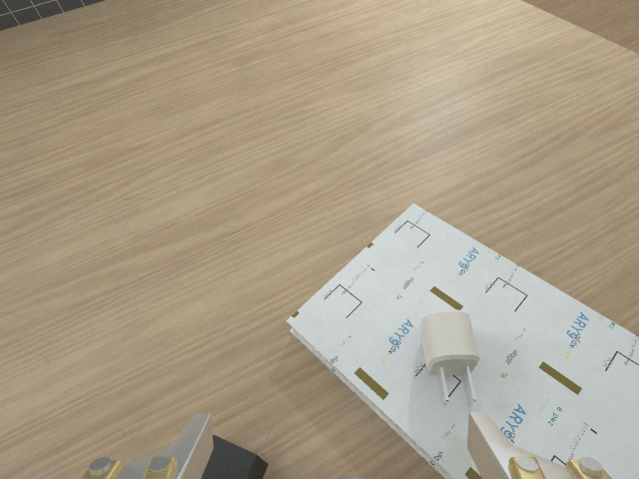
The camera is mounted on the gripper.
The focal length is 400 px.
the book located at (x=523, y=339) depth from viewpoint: 22.0cm
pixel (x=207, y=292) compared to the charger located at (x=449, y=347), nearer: The charger located at (x=449, y=347)
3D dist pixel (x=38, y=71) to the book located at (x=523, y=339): 58.0cm
